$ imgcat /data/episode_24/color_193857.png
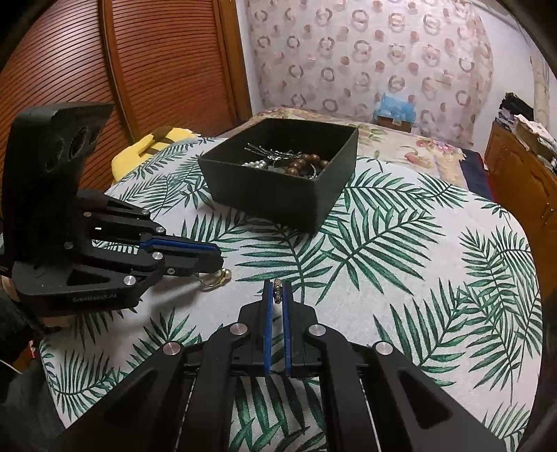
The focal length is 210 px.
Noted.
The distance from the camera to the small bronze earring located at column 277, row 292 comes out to 11.3cm.
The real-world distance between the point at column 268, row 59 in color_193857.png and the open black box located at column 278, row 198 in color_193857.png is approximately 225.3cm.
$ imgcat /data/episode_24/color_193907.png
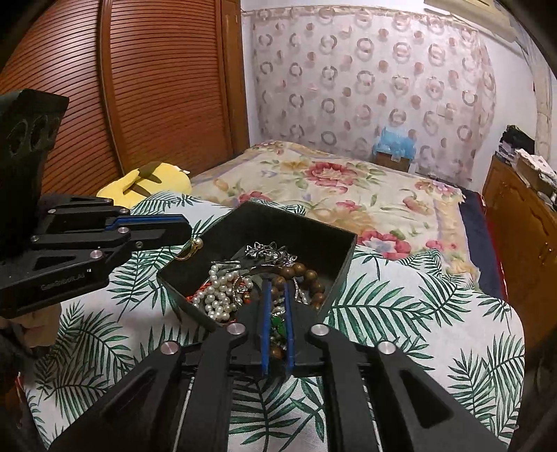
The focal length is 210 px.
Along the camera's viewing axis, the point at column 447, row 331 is 14.5cm out.
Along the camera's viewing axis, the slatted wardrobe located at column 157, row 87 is 67.7cm out.
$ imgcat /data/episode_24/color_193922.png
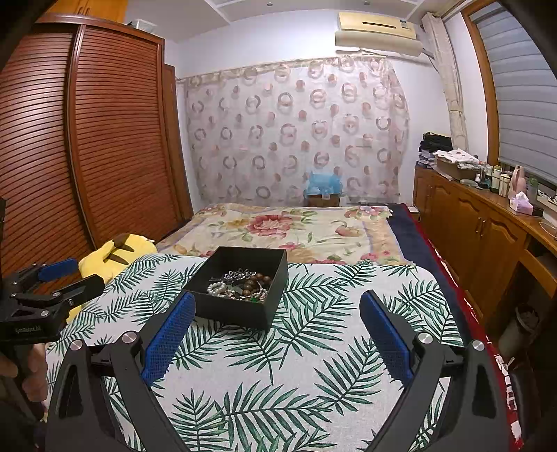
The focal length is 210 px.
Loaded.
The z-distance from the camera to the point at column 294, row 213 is 139.9cm.
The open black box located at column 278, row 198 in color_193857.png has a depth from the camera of 17.3cm.
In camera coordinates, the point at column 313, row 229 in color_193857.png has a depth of 17.7cm.
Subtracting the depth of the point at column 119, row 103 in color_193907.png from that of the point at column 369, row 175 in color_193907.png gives 47.8cm.
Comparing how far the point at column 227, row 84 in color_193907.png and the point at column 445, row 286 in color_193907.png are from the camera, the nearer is the point at column 445, row 286 in color_193907.png.
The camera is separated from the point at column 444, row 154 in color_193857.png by 84.2cm.
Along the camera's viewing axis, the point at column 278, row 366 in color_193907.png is 13.0cm out.
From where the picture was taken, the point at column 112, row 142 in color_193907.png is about 62.6cm away.
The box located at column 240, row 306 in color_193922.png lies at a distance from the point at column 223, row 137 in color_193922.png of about 216.4cm.
